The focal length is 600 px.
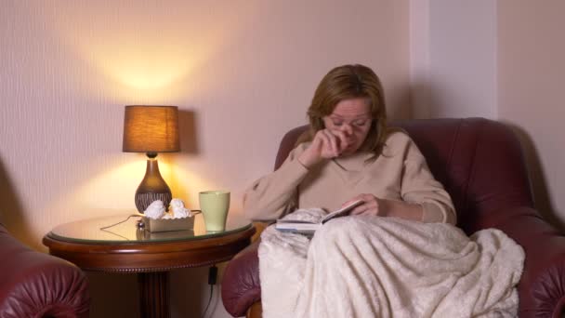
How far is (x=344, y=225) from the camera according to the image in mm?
1361

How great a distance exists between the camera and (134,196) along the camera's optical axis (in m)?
2.22

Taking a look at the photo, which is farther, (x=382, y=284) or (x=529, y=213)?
(x=529, y=213)

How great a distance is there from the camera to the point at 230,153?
2377 millimetres

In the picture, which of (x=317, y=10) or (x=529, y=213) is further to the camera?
(x=317, y=10)

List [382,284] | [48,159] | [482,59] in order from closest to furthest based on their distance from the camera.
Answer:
[382,284] → [48,159] → [482,59]

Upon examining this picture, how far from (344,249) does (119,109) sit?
1.19 meters

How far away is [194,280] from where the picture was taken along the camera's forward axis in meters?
2.36

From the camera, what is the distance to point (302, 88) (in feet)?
8.22

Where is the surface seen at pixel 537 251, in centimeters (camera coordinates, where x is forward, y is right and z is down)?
(147, 62, 23)

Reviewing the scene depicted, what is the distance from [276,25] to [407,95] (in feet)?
2.25

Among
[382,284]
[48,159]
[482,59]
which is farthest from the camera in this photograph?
[482,59]

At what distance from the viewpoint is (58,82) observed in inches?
81.7

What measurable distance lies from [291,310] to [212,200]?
0.57 m

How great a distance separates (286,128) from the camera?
249cm

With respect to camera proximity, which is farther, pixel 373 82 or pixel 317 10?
pixel 317 10

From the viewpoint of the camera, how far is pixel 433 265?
4.59ft

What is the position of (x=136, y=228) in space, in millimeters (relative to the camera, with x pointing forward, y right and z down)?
(1918, -467, 221)

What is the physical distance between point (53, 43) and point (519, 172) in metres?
1.64

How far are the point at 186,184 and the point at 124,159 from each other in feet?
0.85

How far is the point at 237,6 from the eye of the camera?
2.37 m

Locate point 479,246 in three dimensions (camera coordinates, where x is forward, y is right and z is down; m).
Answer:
(1.61, 0.53, 0.24)

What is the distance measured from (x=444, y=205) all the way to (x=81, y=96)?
1.29 meters
